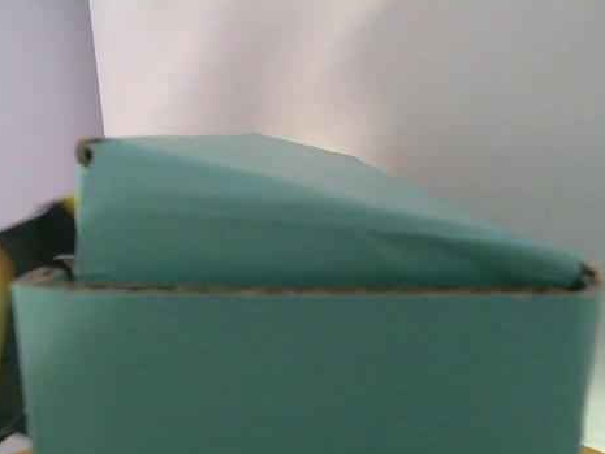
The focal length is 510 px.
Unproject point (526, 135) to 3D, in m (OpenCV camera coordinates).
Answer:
(0.069, -0.028, 0.156)

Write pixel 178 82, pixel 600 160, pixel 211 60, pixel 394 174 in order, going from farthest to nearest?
pixel 178 82, pixel 211 60, pixel 394 174, pixel 600 160

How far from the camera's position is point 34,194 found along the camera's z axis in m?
0.634

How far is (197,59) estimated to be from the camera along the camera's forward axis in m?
0.372

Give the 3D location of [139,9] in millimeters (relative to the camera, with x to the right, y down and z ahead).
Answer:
(-152, -203, 477)

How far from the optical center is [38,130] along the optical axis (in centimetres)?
64.2

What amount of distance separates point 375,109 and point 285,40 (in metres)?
0.082

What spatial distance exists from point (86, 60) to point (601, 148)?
69.0 centimetres

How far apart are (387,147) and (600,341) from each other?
10.7 cm

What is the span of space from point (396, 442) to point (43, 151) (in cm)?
69.2

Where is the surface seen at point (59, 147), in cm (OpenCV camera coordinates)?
(-31.4, -10.2, 65.7)

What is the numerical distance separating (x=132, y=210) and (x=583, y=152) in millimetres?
131

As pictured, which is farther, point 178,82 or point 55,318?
point 178,82

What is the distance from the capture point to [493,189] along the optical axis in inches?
6.62

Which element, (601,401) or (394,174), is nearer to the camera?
(601,401)

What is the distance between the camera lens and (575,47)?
0.141m

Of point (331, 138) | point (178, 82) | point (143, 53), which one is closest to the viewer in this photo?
point (331, 138)

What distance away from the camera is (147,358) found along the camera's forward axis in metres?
0.051

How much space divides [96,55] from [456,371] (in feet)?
2.295

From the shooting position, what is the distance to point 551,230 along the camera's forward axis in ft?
0.500

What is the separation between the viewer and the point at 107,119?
0.636m

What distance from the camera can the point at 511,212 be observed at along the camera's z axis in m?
0.163
